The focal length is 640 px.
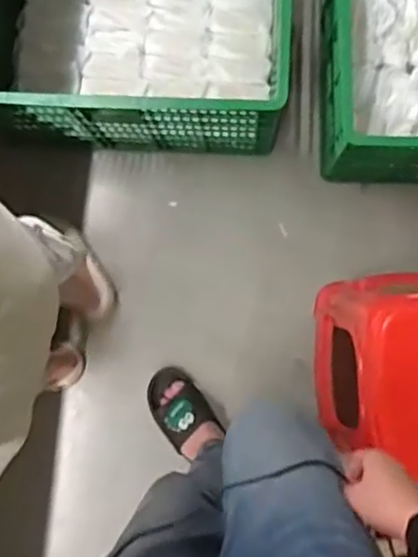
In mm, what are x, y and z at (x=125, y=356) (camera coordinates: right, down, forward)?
(-185, 164, 1484)

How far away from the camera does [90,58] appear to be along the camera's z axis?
1379 mm

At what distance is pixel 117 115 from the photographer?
1211 mm

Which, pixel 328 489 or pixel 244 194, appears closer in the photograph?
pixel 328 489

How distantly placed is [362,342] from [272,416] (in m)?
0.283

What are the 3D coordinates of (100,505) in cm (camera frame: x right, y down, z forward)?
(-22.2, 45.1, 142.2)

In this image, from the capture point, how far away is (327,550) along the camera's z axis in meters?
0.649

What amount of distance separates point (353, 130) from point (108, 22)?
25.04 inches

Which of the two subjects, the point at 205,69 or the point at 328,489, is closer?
the point at 328,489

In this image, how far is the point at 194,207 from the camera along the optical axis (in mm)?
1487

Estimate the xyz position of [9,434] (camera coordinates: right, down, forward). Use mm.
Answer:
(-219, 166, 753)

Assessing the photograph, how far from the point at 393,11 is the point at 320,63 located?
0.345 metres

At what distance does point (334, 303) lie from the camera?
138.8 cm

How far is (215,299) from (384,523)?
2.680ft

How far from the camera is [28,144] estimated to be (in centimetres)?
147.0

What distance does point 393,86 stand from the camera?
3.667ft

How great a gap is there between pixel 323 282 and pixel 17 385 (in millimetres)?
887

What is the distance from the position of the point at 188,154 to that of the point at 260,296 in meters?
0.366

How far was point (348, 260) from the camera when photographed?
4.779ft

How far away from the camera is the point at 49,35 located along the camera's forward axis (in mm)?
1380
